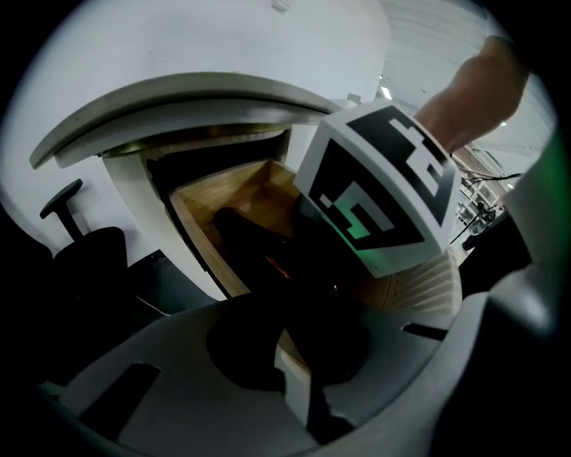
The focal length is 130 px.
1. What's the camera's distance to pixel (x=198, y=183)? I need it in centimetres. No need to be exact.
19 centimetres, roughly.
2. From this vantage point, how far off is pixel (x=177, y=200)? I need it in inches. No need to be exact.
6 inches, roughly.
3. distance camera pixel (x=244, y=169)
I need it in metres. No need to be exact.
I'd say 0.24 metres.
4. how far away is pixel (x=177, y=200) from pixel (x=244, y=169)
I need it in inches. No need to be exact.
They're about 5 inches apart.
